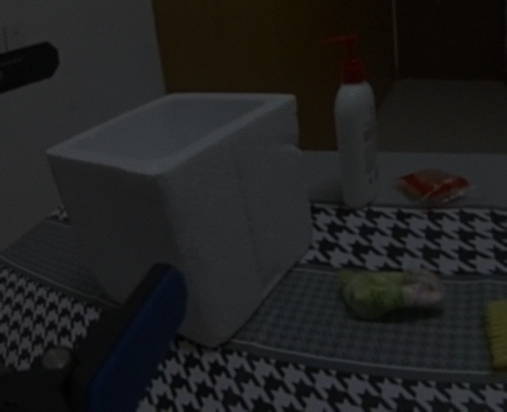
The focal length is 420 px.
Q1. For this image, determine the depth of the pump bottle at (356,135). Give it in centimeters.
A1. 45 centimetres.

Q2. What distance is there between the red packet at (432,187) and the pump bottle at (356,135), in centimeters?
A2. 11 centimetres.

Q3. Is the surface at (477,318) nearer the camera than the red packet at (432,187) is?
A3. Yes.

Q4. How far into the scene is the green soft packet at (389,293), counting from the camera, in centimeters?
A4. 32 centimetres.

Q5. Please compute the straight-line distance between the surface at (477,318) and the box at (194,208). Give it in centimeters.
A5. 24 centimetres.

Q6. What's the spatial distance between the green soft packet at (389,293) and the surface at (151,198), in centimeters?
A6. 19 centimetres.

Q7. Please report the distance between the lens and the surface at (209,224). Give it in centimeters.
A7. 30 centimetres.

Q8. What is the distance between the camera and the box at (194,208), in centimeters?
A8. 29 centimetres.

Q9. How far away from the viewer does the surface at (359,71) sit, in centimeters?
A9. 43 centimetres.

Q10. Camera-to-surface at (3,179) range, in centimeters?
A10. 118 centimetres.

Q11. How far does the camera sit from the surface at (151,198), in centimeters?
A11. 27 centimetres.

